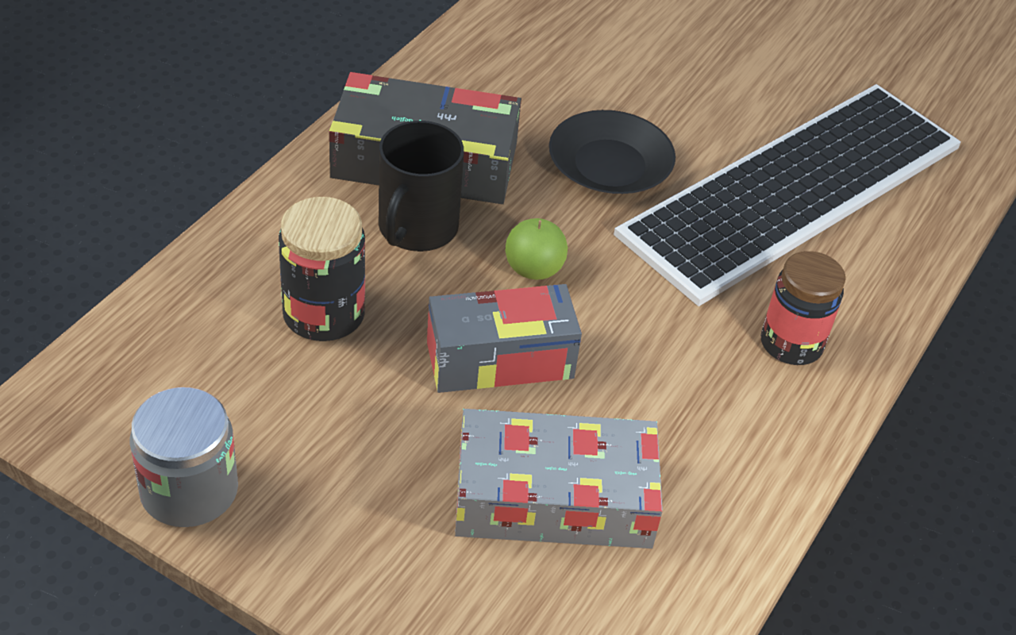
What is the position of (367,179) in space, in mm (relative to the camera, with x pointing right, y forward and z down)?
(-154, 1596, -150)

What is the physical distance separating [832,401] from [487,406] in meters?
0.341

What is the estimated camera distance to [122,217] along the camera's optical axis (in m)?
2.434

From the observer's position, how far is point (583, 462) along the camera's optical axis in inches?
50.78

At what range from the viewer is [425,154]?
1547 mm

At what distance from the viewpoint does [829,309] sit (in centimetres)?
140.4

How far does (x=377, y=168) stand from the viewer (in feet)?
5.191

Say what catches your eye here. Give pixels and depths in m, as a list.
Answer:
- jar (322,268): 1.359 m
- keyboard (784,193): 1.617 m

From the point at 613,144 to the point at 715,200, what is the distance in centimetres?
14.5

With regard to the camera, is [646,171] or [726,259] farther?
[646,171]

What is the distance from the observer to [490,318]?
138.7 cm

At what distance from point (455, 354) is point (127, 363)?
0.318m

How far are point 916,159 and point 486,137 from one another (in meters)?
0.504

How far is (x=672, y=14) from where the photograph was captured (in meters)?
1.860

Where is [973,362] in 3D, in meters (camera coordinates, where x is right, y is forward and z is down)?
(0.751, 2.357, 0.072)

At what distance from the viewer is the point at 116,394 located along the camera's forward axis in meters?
1.377

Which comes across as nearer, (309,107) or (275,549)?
(275,549)

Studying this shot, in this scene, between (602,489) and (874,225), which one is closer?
(602,489)
